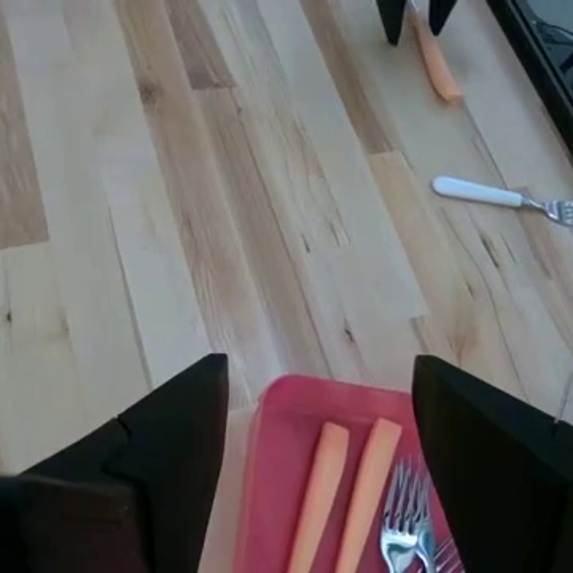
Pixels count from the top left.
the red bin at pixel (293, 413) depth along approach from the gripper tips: 20.1 cm.
